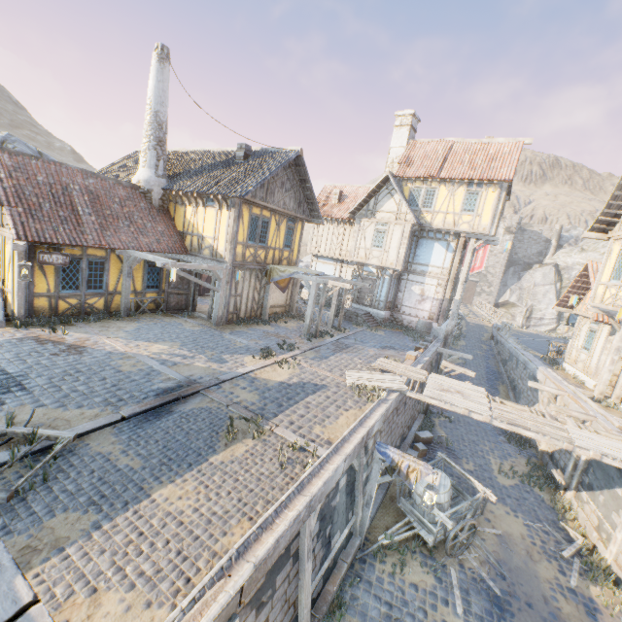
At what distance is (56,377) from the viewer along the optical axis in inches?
310

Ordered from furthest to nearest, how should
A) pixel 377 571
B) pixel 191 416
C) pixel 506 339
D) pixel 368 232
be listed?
pixel 506 339
pixel 368 232
pixel 377 571
pixel 191 416

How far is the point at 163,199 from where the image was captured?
51.1 feet

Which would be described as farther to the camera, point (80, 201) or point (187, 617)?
point (80, 201)

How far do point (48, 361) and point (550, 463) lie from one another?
62.9 feet

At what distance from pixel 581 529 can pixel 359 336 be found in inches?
439

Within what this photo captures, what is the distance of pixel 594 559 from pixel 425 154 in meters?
21.3

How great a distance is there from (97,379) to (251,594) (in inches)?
250

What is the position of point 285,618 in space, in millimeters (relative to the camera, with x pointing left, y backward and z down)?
(452, -5457, 5397)

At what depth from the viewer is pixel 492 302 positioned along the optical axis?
49844mm

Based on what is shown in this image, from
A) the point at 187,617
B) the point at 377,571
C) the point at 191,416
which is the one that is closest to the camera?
the point at 187,617

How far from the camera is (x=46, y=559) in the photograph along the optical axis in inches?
151

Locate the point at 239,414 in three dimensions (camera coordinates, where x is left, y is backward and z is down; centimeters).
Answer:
(178, -775, 258)

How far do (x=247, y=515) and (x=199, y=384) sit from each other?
4.47 meters

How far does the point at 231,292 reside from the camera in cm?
1491

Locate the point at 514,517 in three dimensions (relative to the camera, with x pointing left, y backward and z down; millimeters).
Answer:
(-6869, -10492, 6967)

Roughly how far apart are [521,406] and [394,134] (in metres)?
19.8

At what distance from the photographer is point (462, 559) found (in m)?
8.59

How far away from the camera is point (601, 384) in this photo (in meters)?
13.5

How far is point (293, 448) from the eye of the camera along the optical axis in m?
6.78

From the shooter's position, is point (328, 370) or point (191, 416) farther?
point (328, 370)

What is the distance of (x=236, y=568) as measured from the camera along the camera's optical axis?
411 centimetres

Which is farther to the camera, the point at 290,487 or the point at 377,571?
the point at 377,571
